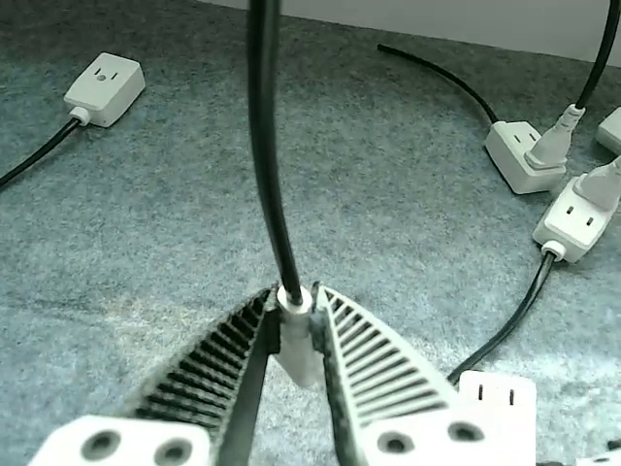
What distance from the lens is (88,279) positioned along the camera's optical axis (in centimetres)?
22.0

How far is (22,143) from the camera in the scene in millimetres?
270

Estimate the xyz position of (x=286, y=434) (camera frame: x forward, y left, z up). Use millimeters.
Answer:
(186, 10, -85)

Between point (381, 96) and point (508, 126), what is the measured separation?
92 mm

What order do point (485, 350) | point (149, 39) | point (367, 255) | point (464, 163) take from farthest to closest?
point (149, 39) → point (464, 163) → point (367, 255) → point (485, 350)

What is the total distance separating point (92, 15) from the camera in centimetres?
35.3

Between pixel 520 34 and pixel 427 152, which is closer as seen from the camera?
pixel 427 152

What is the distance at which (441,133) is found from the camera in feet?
1.013

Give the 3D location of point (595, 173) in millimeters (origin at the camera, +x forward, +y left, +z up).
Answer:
(245, -158, 33)

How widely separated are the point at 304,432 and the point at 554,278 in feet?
0.534

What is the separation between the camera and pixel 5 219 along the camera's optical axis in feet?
0.777

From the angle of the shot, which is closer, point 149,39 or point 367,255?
point 367,255

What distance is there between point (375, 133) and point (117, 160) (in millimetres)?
168

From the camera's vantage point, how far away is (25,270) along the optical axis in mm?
221

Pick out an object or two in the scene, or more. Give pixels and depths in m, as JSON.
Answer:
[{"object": "white plug", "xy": [296, 349], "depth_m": 0.125}, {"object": "single socket", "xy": [105, 90], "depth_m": 0.276}]

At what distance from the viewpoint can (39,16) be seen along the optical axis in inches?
13.67

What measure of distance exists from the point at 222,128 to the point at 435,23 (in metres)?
0.210

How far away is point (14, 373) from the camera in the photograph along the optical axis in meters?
0.192
